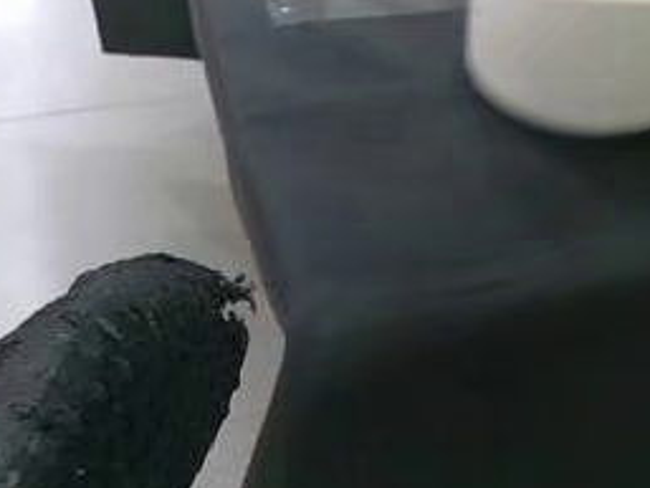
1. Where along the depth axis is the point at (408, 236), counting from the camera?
about 18.9 centimetres
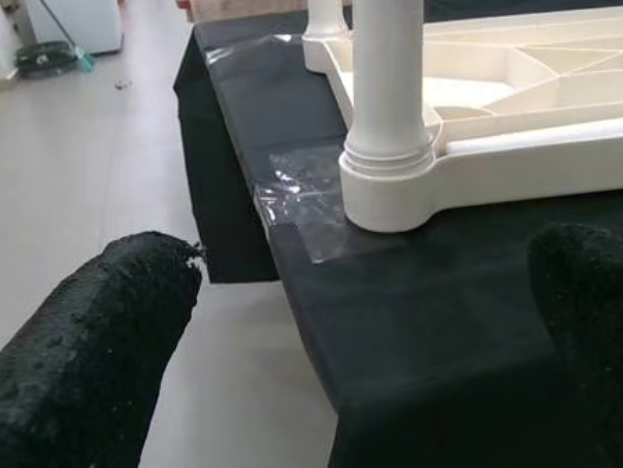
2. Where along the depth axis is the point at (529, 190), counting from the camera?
about 32.4 centimetres
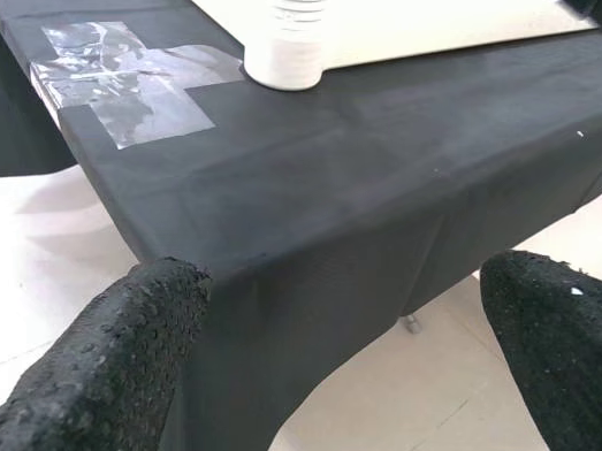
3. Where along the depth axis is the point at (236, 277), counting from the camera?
about 16.8 centimetres
